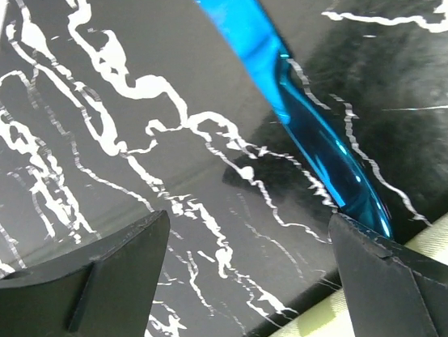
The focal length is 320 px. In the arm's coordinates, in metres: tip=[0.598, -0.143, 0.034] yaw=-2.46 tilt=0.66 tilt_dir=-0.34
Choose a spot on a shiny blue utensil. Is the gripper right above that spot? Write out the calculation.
Shiny blue utensil: at (233, 9)
Where the gripper would land: (263, 208)
Gap right in the image ≈ -0.014 m
Gap up in the image ≈ 0.094 m
Image right, in the arm's axes = (cos(yaw), sin(yaw)) = (cos(-2.46), sin(-2.46)) = (-0.777, -0.630)
Image up, in the arm's axes = (-sin(yaw), cos(yaw)) = (0.630, -0.777)
Move = gap right × image right + gap up × image up = -0.014 × (-0.777, -0.630) + 0.094 × (0.630, -0.777) = (0.070, -0.064) m
New position = tip + move = (0.598, -0.143) + (0.070, -0.064) = (0.668, -0.207) m
Length of the move = √(0.070² + (-0.064)²) = 0.095 m
Lined up (within 0.02 m)? 0.095 ≥ 0.02, so no
